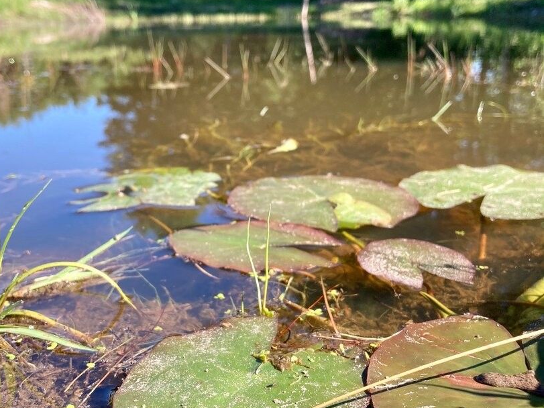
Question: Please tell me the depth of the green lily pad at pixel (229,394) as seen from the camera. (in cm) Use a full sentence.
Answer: Looking through the camera, the green lily pad at pixel (229,394) is about 49.2 centimetres away.

